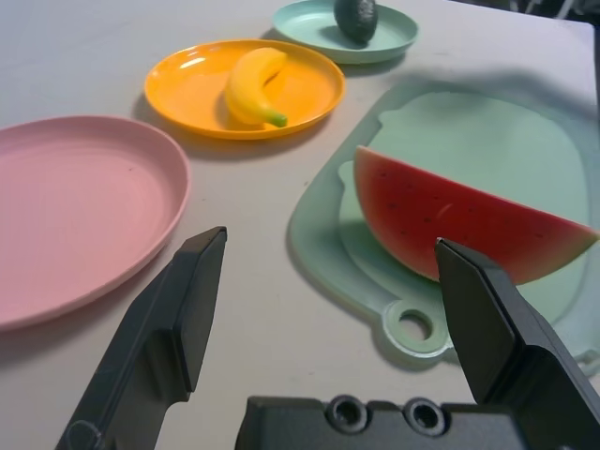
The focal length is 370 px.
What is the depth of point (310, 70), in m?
0.425
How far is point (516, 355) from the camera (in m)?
0.080
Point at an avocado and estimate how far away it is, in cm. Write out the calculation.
Position in the image: (356, 18)
Edge pixels: (337, 22), (377, 22)
Span in pixels = 377 - 337 = 40 px
Actual span ≈ 5.5 cm
Depth = focal length * actual span / span in pixels = 370 * 5.5 / 40 = 50.9 cm
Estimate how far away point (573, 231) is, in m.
0.177
